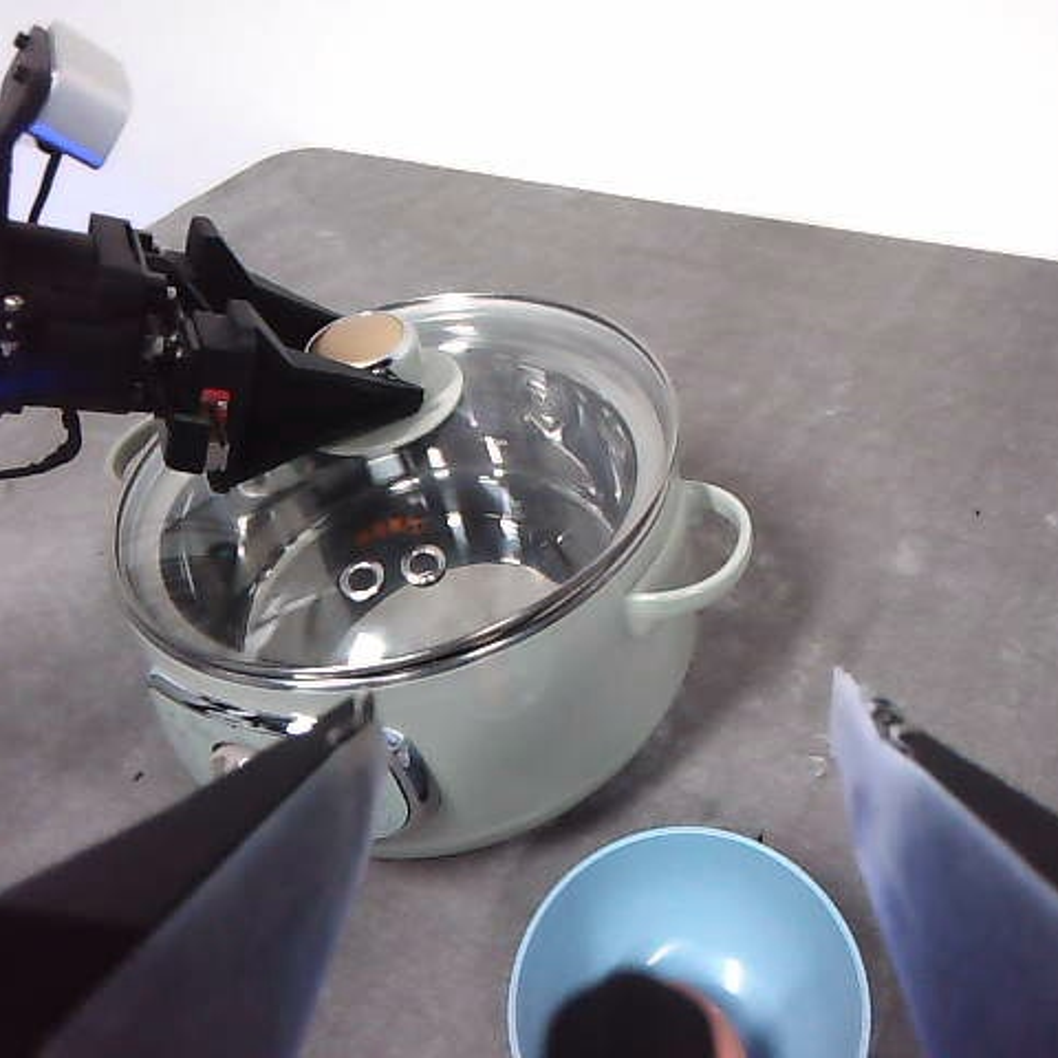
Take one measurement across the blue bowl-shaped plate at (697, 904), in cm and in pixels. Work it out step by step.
True size ≈ 11.4 cm
Opposite edges: (523, 942), (854, 942)
Size in the image = 854 − 523 = 331 px
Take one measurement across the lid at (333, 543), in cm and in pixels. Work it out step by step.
True size ≈ 23.1 cm
Opposite edges: (162, 646), (648, 355)
Size in the image = √((648 − 162)² + (646 − 355)²) = 566 px
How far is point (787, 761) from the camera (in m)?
0.457
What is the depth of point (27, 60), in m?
0.307
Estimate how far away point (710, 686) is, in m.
0.492
